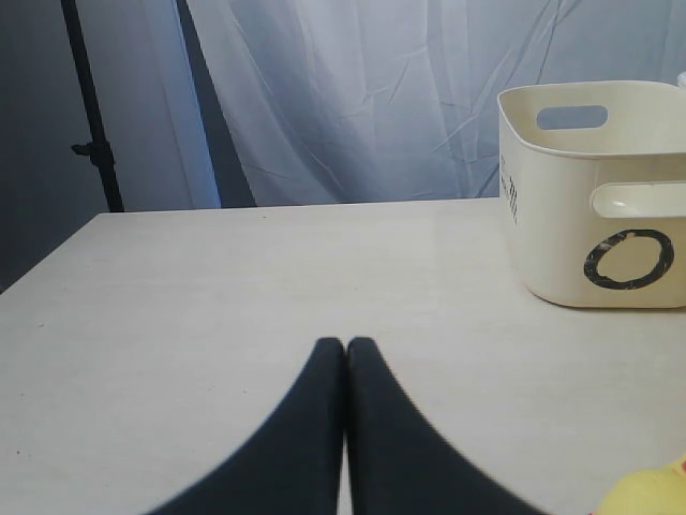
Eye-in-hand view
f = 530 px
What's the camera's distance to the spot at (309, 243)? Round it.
Maybe 24 inches.
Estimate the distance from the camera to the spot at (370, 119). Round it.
32 inches.
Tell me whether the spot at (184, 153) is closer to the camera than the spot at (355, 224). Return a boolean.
False
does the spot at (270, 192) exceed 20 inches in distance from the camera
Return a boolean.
True
